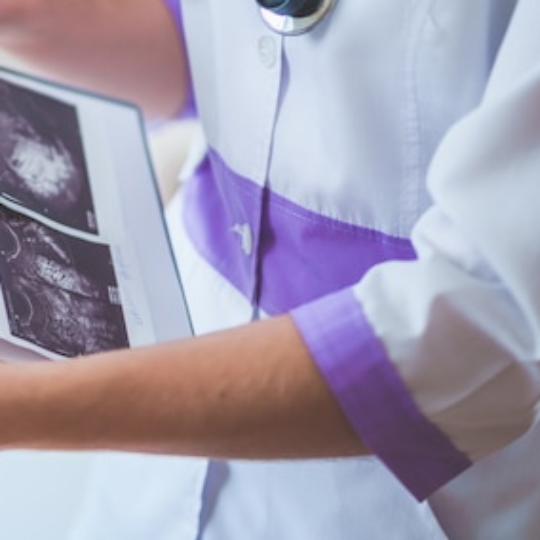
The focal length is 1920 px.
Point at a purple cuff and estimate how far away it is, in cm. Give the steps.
Location: (377, 394)
Endpoints: (312, 303), (440, 485)
Span in the image = √((440 - 312)² + (485 - 303)²) = 223 px
Actual span ≈ 10.0 cm
Depth = focal length × actual span / span in the image = 1920 × 10.0 / 223 = 86.1 cm
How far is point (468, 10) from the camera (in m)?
0.886
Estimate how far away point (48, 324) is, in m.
0.961
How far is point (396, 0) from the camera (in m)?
0.904
